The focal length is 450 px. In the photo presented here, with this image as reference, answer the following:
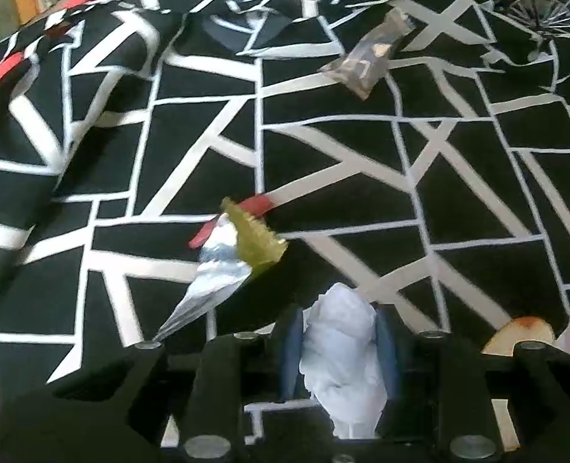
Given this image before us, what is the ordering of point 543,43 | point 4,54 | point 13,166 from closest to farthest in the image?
1. point 13,166
2. point 4,54
3. point 543,43

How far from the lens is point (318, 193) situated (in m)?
0.24

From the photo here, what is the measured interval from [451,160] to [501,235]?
5.6 cm

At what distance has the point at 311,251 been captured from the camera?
0.23 m

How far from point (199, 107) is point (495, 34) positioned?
21.0 cm

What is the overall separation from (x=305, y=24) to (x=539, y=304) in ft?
0.77

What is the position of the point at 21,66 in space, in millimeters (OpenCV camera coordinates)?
(-158, -92, 221)

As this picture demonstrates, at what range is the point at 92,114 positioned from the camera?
0.748 ft

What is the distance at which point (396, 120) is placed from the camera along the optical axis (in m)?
0.27

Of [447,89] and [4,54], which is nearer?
[4,54]

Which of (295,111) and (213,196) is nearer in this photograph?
(213,196)

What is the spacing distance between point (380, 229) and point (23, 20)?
0.36 meters

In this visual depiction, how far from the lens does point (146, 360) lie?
92 mm

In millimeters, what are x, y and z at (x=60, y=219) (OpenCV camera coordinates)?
(-124, -5, 229)

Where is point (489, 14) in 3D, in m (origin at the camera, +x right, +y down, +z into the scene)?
(0.142, -0.154, 0.271)

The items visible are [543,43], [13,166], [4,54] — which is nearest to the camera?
[13,166]

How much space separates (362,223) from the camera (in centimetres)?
23.3

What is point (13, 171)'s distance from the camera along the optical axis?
199 millimetres

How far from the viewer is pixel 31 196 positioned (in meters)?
0.20

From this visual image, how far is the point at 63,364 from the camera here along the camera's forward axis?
193 mm

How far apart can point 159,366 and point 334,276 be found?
0.14m

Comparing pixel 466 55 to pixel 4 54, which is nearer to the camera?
pixel 4 54

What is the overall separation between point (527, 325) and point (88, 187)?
9.27 inches
